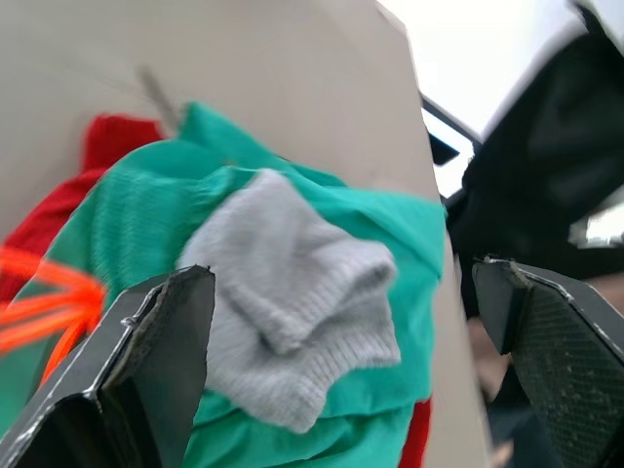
the socks located at (292,312) compared to the point at (575,413), nearer	the point at (575,413)
3D dist the socks located at (292,312) to the point at (272,411)	38 mm
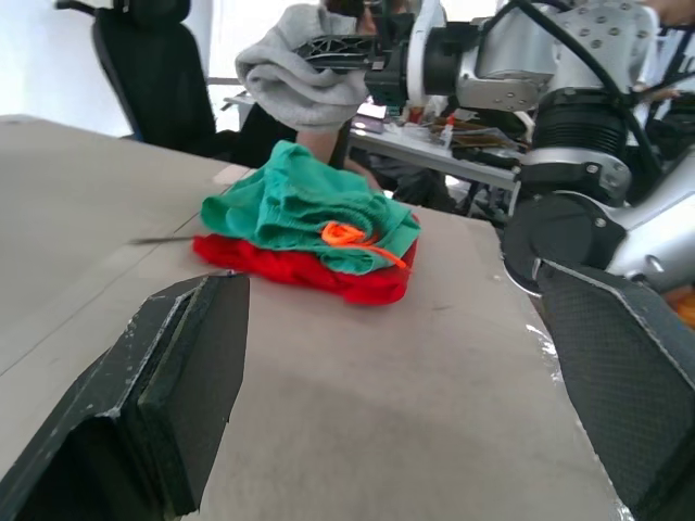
3D dist the point at (319,391) to the red t-shirt located at (316,272)	124 mm
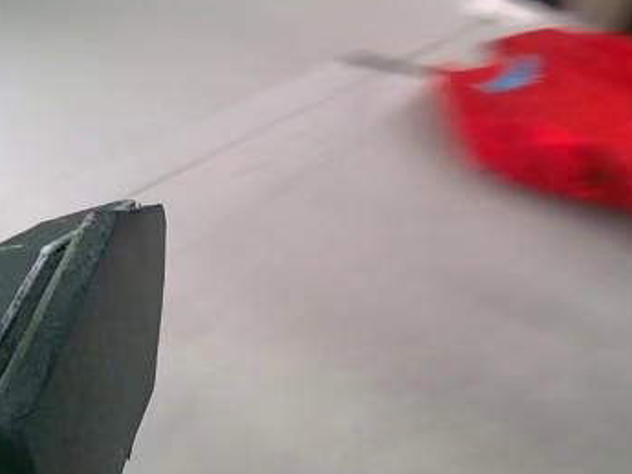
3D dist the blue label located at (506,77) to the point at (361,90)	90 mm
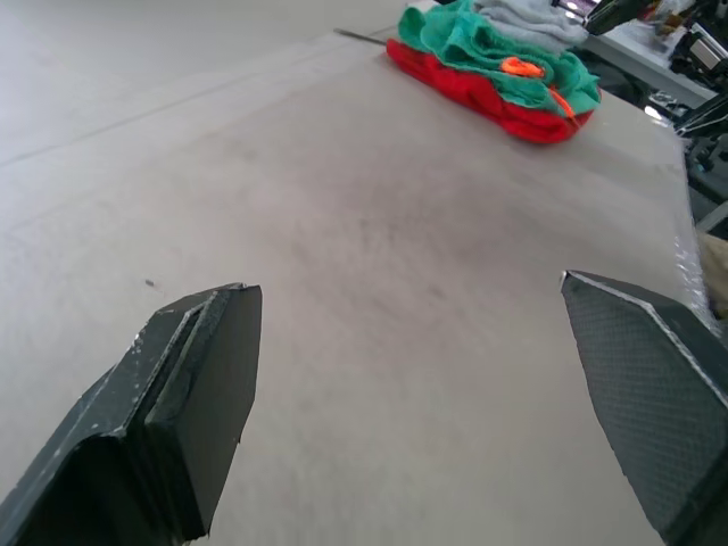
3D dist the point at (49,58) to the orange drawstring located at (522,67)	340 mm
